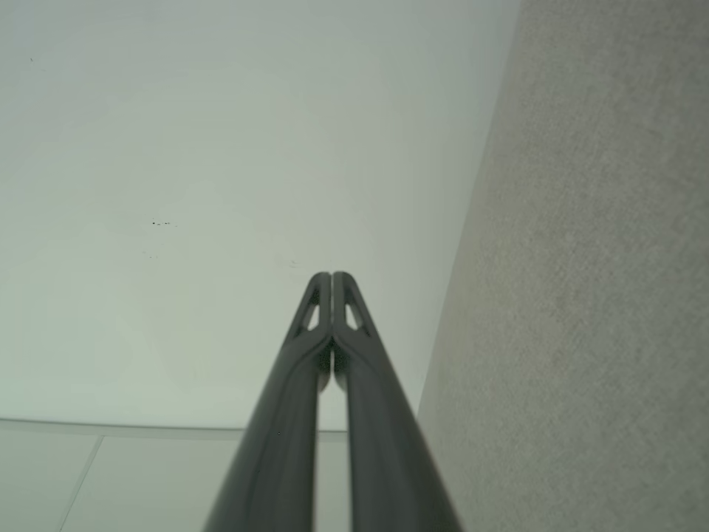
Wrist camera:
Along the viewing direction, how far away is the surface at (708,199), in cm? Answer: 13.2cm
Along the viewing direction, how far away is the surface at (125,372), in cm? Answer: 81.2cm
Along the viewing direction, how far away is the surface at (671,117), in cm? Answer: 14.5cm
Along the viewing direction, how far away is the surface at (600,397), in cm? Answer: 18.3cm
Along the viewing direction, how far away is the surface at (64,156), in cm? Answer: 55.1cm
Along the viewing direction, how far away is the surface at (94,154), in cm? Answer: 56.1cm
